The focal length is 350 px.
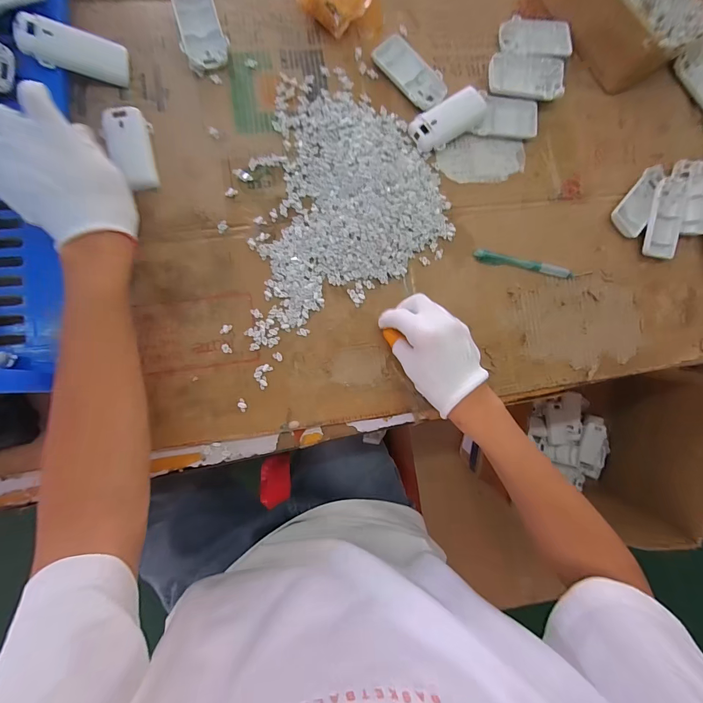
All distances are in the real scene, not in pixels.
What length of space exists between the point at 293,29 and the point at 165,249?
30.7 centimetres

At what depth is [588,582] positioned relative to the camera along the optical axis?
0.32 m

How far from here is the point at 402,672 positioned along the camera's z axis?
0.25m

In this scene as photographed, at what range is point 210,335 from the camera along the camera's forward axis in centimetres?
39.1

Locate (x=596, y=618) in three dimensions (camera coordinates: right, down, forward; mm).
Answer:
(204, 222, 295)

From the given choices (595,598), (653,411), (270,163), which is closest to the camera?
(595,598)

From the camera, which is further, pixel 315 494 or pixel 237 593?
pixel 315 494

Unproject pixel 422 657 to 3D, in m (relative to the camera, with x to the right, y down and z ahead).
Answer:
(0.053, 0.230, 0.266)

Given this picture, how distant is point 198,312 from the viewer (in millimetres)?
386

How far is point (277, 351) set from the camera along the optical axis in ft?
1.30

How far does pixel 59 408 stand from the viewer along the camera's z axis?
11.22 inches

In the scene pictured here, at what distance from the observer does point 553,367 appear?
1.432 ft

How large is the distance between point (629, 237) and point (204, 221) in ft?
1.71

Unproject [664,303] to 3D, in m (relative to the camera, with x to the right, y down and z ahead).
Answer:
(0.401, -0.061, 0.455)

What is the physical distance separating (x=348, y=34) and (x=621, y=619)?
2.134 ft

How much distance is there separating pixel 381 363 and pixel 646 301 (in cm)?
35.3

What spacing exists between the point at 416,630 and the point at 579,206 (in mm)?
505

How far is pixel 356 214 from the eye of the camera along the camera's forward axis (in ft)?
1.29

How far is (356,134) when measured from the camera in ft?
1.32

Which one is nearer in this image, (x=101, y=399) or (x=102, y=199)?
(x=101, y=399)

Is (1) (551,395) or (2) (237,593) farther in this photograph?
(1) (551,395)

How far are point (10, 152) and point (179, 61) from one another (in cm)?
21.8

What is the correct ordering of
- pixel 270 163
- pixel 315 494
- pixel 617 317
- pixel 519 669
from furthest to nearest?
pixel 315 494 → pixel 617 317 → pixel 270 163 → pixel 519 669
